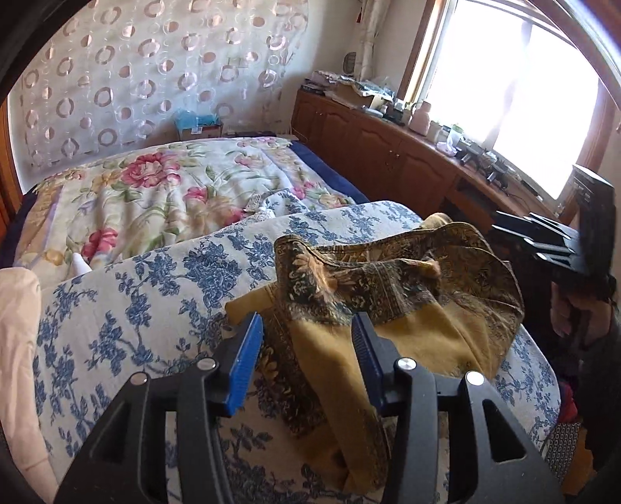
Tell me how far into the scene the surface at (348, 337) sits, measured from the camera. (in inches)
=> I'd estimate 5.4 in.
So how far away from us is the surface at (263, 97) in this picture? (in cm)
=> About 157.2 cm.
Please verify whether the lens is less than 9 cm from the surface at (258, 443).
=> No
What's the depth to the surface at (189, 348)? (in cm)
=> 15.2 cm.
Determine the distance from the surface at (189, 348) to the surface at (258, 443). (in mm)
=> About 84 mm apart.
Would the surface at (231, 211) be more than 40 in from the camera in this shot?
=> No
